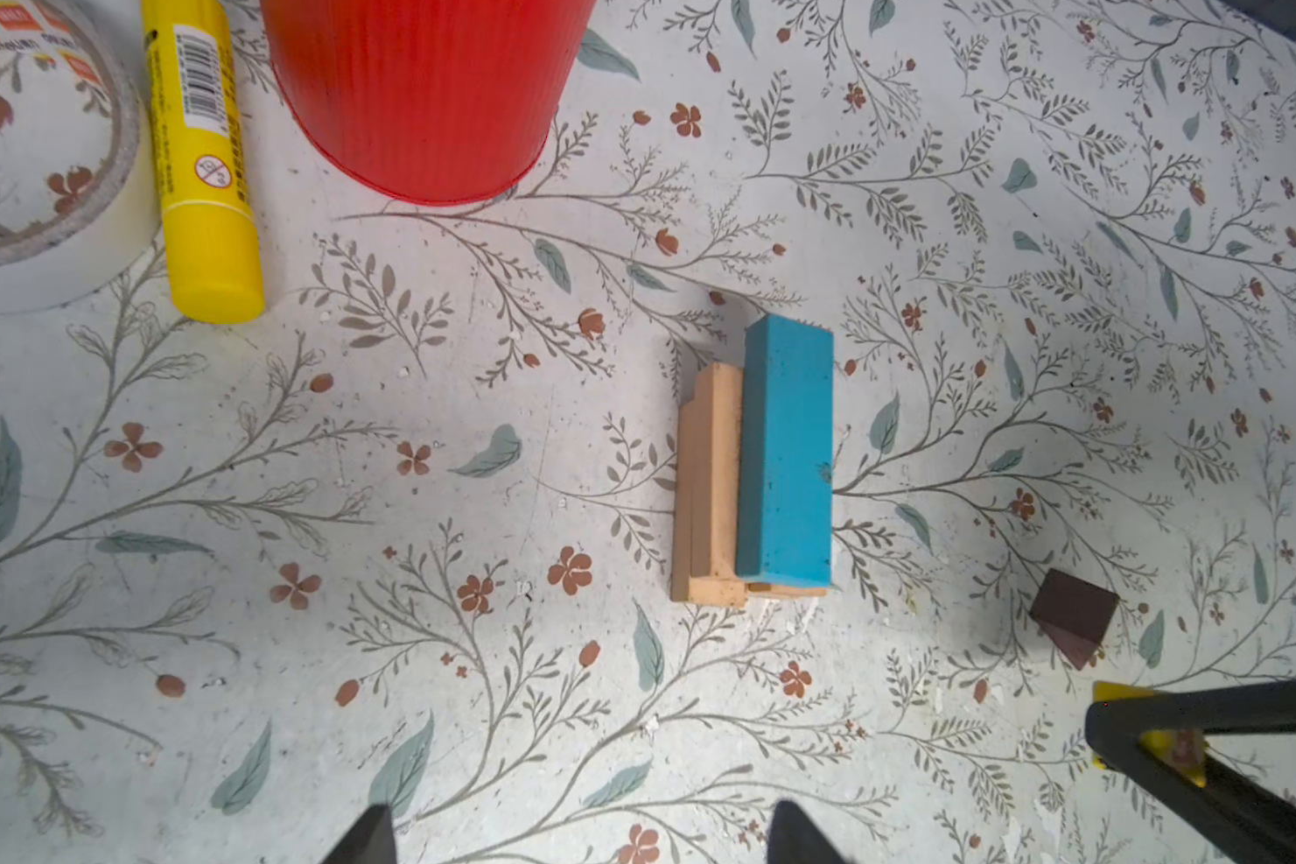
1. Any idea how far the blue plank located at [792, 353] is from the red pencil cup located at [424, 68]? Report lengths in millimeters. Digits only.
146
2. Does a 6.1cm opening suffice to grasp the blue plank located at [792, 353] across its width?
Yes
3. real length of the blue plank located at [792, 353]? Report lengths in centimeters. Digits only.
9.0
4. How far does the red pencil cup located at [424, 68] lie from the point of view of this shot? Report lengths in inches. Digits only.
6.7
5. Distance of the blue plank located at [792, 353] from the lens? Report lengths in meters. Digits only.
0.214
